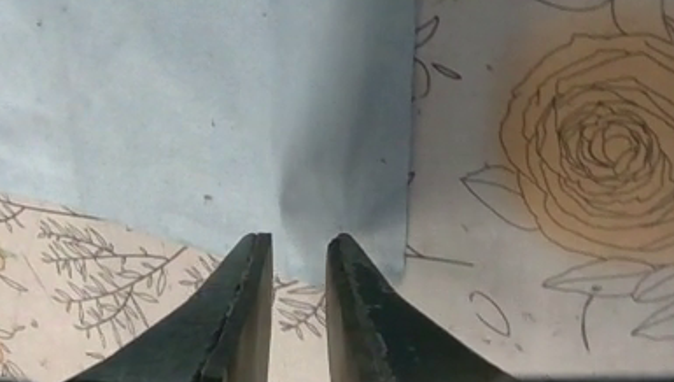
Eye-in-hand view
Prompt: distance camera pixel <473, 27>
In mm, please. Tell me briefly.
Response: Close to 128 millimeters.

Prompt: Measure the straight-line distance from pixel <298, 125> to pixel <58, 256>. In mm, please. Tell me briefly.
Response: Close to 95 millimeters.

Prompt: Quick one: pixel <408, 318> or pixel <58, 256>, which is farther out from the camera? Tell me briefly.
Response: It would be pixel <58, 256>.

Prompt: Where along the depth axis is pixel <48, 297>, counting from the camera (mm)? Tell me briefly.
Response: The depth is 219 millimeters.

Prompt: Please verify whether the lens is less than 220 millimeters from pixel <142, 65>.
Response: Yes

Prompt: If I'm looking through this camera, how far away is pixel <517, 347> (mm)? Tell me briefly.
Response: Looks like 153 millimeters.

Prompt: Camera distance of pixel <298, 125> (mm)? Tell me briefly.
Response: I'd estimate 152 millimeters.

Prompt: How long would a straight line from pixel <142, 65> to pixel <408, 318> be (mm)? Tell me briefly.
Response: I get 93 millimeters.

